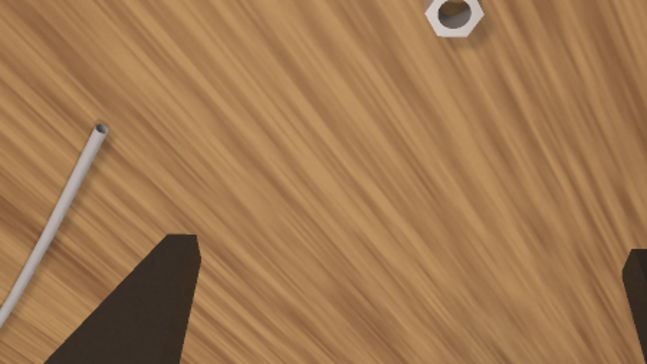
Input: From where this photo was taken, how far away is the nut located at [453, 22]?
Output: It's about 22.7 centimeters away.
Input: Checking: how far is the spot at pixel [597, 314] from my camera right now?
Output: Roughly 32.5 centimeters.
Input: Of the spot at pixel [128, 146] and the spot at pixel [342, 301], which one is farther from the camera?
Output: My answer is the spot at pixel [342, 301].
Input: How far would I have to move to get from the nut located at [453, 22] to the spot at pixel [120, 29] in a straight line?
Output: That's roughly 11.3 centimeters.
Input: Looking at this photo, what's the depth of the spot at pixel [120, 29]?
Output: Roughly 24.4 centimeters.
